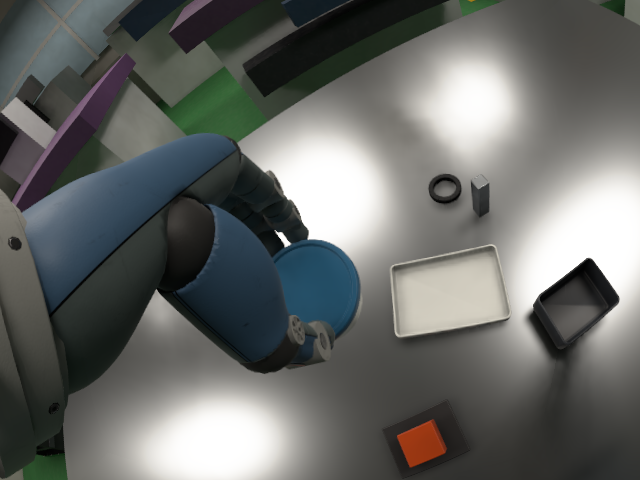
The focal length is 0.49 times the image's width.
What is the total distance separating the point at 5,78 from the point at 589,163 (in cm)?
744.3

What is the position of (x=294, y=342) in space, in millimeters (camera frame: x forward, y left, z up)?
(153, 13, -52)

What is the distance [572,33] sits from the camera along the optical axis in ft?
1.977

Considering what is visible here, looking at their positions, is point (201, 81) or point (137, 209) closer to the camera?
point (137, 209)

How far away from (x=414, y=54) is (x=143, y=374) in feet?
4.050

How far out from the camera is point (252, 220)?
0.291 metres

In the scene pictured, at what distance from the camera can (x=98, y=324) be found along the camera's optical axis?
67mm

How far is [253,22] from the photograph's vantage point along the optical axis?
160.6 cm

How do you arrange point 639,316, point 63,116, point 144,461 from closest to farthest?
point 639,316 < point 144,461 < point 63,116

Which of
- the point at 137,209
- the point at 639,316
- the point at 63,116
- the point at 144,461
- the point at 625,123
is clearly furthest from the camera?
the point at 63,116

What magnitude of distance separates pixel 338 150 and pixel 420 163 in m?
0.222

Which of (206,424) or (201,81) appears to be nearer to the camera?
(206,424)

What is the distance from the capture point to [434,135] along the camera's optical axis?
0.655 metres

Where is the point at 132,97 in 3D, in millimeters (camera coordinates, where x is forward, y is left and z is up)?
(2439, 1807, 1373)

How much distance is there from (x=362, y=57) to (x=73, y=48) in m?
5.204

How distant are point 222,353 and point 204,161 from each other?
58.9 centimetres

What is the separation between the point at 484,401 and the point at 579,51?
0.946 metres

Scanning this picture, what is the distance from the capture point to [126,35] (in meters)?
3.121

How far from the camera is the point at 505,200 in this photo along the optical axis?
0.510 meters

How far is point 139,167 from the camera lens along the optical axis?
10.1cm

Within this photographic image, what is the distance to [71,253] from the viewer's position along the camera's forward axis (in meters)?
0.062

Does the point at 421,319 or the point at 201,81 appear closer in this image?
the point at 421,319

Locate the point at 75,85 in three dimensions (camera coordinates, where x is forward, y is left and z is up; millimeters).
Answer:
(3498, 3885, 2455)
